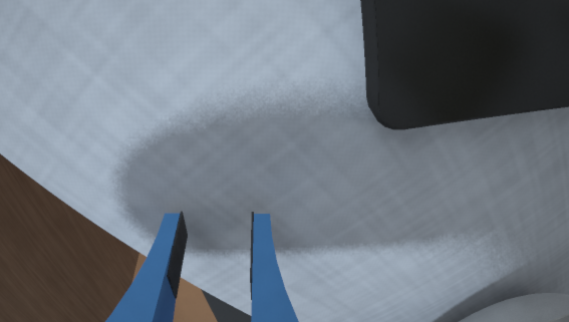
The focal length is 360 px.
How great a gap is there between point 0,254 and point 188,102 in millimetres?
474

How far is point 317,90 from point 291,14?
25 mm

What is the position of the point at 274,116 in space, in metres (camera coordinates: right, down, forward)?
(-0.003, -0.014, 0.110)

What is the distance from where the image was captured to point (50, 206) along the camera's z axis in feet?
1.704

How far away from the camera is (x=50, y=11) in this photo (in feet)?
0.268

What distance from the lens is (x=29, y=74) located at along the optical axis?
9.1cm

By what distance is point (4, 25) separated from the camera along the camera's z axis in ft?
0.264

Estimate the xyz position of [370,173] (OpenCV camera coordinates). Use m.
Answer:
(0.031, 0.004, 0.126)

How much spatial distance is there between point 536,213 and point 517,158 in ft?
0.154

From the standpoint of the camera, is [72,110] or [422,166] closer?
[72,110]

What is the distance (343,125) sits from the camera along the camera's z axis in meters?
0.114

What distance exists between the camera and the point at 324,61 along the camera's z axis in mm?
101

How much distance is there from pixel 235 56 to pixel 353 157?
5.3 centimetres

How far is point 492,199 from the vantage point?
141 millimetres

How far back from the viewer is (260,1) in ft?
0.292
